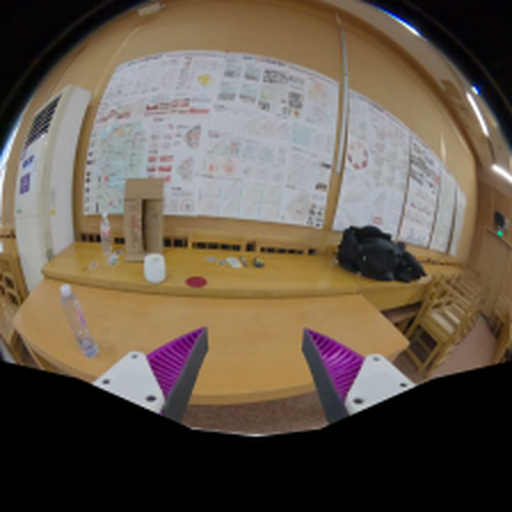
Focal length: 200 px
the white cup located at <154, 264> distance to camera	27.7 in
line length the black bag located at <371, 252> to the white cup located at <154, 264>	44.1 in
